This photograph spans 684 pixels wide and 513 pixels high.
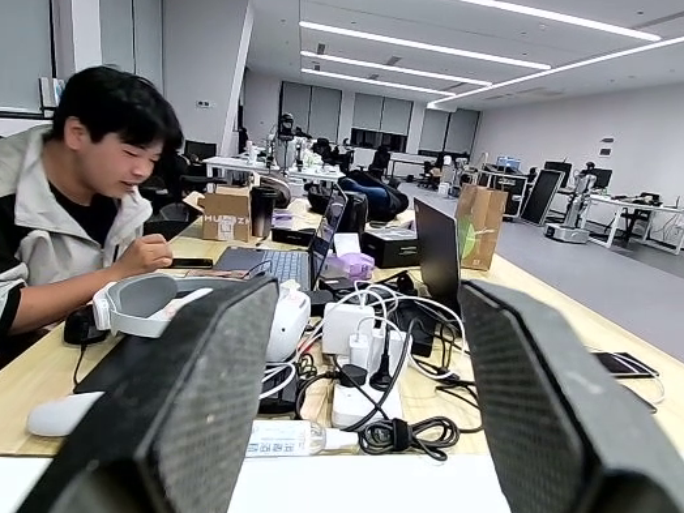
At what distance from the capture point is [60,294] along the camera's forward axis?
2.398ft

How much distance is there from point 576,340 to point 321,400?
515 mm

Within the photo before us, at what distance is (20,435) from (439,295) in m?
0.776

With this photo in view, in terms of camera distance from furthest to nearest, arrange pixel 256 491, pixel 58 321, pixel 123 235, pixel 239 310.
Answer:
pixel 123 235 → pixel 58 321 → pixel 256 491 → pixel 239 310

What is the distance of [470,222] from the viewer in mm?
1349

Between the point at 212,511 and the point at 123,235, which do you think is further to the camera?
the point at 123,235

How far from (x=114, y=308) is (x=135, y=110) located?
1.252 ft

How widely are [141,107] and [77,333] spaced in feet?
1.316

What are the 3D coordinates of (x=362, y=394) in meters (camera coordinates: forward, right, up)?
(0.523, 0.027, -0.187)

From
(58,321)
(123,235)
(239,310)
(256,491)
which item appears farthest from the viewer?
(123,235)

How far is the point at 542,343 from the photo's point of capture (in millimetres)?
64

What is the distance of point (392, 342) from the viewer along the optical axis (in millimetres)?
558

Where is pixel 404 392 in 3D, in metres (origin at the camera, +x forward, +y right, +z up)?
(0.591, 0.095, -0.209)

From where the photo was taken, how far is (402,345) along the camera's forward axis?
55.6cm

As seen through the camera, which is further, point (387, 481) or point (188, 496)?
point (387, 481)

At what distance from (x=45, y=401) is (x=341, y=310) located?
385 mm

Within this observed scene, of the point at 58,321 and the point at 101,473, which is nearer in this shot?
the point at 101,473

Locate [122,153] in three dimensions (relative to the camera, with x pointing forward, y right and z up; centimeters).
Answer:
(76.5, -39.8, 18.6)

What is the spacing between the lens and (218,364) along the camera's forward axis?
69 mm

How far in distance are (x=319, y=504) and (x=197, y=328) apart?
385 millimetres

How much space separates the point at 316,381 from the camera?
58.2cm

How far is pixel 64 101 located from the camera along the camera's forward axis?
2.458ft

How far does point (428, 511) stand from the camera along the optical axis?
1.244 feet
